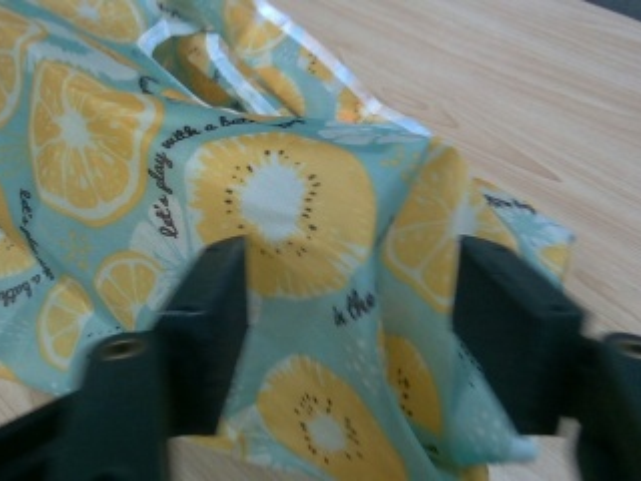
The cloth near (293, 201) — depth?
11.7cm
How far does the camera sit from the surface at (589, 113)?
29.0cm
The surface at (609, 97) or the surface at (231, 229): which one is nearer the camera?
The surface at (231, 229)
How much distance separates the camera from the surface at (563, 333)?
7.2cm
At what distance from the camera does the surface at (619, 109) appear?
29.2cm
